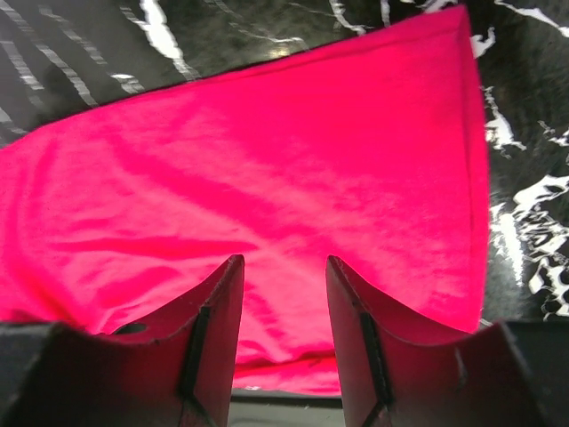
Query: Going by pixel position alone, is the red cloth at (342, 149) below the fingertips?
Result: No.
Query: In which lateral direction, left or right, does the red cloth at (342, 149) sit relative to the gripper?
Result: Right.
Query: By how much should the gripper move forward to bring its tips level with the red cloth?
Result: Roughly 2.3 inches.
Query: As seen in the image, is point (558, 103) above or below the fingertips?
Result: Above.
